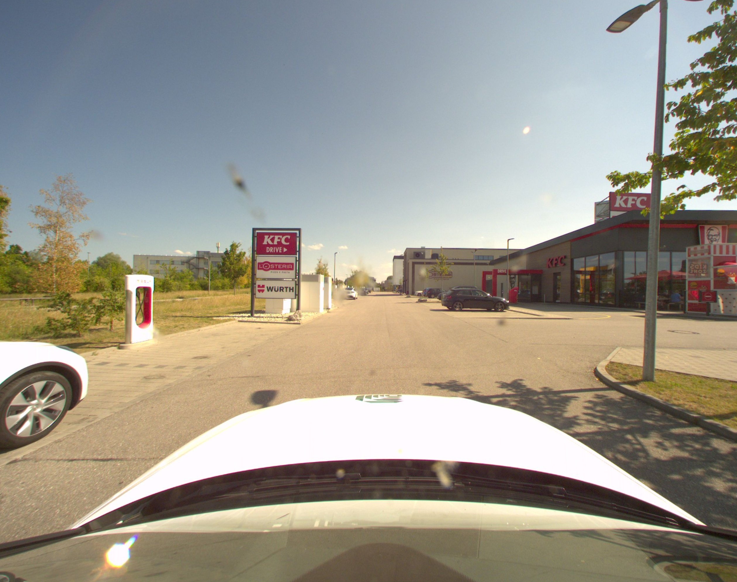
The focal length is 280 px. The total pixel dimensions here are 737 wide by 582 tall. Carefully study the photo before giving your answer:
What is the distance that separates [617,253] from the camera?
20.1 metres

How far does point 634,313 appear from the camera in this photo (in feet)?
54.0

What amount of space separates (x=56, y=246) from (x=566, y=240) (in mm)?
40289

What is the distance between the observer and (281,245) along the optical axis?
13.9 m

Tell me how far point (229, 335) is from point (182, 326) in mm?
2999

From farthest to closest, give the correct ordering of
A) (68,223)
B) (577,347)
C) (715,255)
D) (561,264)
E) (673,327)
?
(561,264)
(68,223)
(715,255)
(673,327)
(577,347)

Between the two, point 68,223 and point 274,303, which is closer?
point 274,303

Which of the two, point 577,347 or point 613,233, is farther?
point 613,233

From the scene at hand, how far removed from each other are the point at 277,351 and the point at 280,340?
64.1 inches

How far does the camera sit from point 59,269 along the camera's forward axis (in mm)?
20680

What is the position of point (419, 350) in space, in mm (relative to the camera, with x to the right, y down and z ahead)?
(1246, 1430, 6909)

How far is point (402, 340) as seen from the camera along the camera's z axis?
8.35 meters

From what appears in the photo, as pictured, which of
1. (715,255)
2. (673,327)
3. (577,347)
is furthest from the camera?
(715,255)

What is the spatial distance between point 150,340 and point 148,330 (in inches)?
11.3

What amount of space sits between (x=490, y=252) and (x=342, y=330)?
53.9 m

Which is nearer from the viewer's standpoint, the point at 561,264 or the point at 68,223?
the point at 68,223

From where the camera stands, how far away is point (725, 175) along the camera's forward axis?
14.1 ft

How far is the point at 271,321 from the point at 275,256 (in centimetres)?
313

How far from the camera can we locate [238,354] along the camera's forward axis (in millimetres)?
6847

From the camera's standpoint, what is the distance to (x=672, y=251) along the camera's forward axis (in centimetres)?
1960

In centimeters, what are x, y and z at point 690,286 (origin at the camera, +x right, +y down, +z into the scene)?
(1793, -23, 1538)

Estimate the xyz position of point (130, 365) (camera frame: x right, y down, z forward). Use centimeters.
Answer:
(-471, 145, 575)

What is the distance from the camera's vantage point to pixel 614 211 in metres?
50.4
